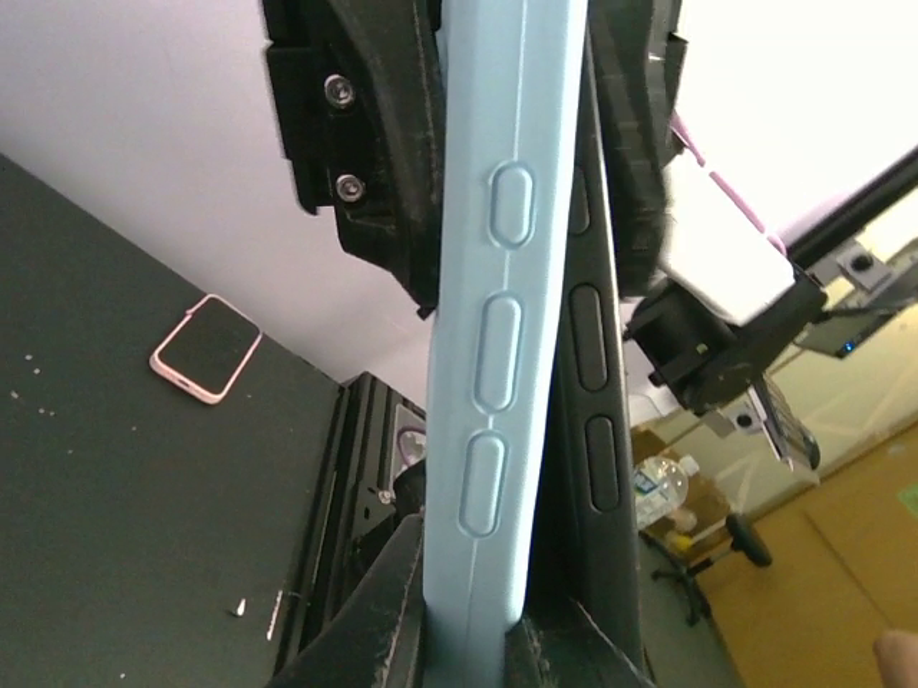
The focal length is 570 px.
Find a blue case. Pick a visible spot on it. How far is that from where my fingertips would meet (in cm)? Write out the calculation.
Where the fingertips would meet: pixel (464, 542), depth ≈ 9.6 cm
Blue case: pixel (511, 50), depth ≈ 4.8 cm
Forward = object depth - fingertip depth = 4.8 - 9.6 = -4.8 cm
Right of the fingertips ≈ 0.4 cm
Down from the fingertips ≈ -5.8 cm
Straight-line distance = √(forward² + right² + down²) = √((-4.8)² + 0.4² + (-5.8)²) = 7.5 cm
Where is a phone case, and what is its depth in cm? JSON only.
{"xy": [161, 369], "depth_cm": 52.4}
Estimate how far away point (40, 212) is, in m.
0.547
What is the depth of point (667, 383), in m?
0.436
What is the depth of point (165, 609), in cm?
39.3
